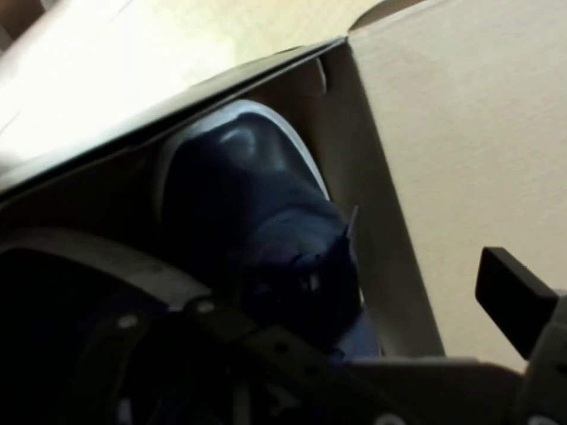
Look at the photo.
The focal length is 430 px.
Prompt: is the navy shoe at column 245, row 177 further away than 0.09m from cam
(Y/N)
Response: Y

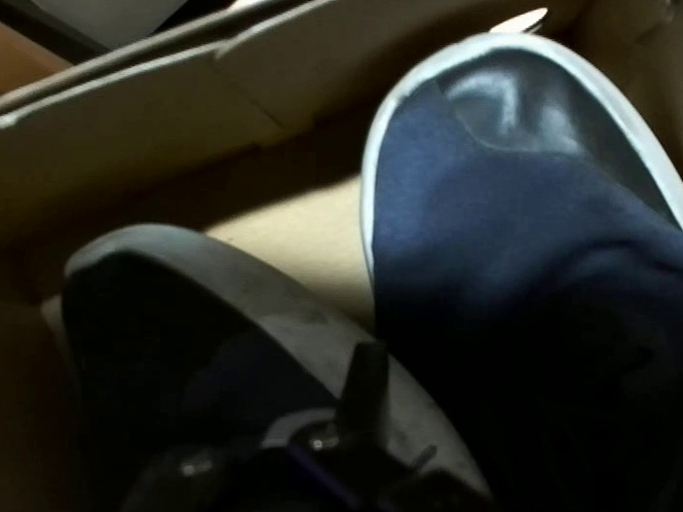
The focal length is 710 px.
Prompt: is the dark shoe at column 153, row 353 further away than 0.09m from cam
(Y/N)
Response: Y

